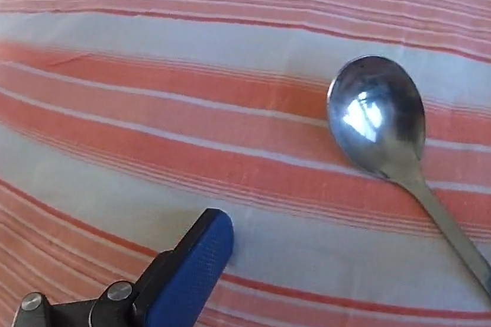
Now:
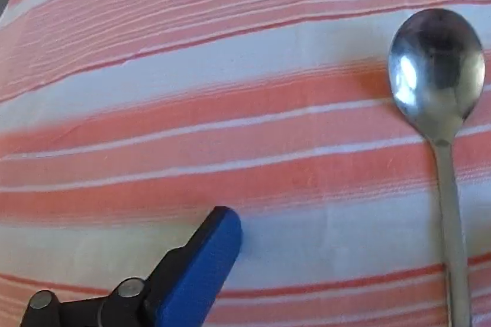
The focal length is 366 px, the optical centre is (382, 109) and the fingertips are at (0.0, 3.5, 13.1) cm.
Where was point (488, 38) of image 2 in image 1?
[470, 96]
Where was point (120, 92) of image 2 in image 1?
[122, 41]
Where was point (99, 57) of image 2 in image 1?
[116, 3]
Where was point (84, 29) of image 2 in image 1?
out of view
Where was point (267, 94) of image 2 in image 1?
[238, 86]
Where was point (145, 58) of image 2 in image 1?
[153, 18]
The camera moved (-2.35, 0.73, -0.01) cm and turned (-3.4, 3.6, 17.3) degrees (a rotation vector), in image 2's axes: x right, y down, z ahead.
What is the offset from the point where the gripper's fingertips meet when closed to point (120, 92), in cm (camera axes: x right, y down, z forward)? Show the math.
Match in image 1: (122, 41)
Lens distortion: too large to triangulate
Depth ~ 13.8 cm
Right of the camera ~ -12.1 cm
Down from the camera ~ -0.8 cm
From the fingertips = (right, down, depth) - fingertips = (-12.1, -0.8, 13.8) - (0.0, 3.5, 13.1) = (-12.1, -4.3, 0.7) cm
Between the fingers? no
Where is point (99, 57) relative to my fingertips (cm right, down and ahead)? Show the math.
Match in image 1: (116, 3)
Lens distortion: too large to triangulate
Depth ~ 14.8 cm
Right of the camera ~ -14.9 cm
Down from the camera ~ -2.8 cm
From the fingertips = (right, down, depth) - fingertips = (-14.9, -2.8, 14.8) - (0.0, 3.5, 13.1) = (-14.9, -6.3, 1.7) cm
Between the fingers? no
